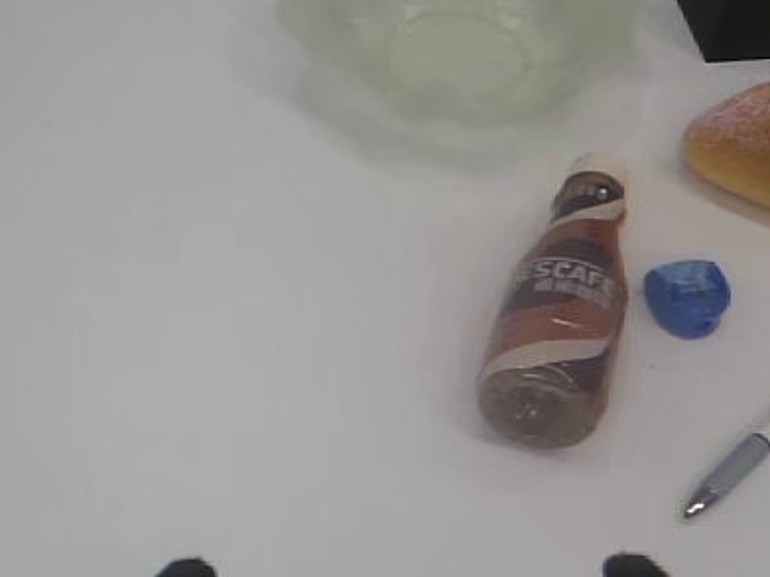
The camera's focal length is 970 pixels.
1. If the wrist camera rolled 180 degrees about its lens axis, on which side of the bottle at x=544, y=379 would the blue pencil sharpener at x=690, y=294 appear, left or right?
left
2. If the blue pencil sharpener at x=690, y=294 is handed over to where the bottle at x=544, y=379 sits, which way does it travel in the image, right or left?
left
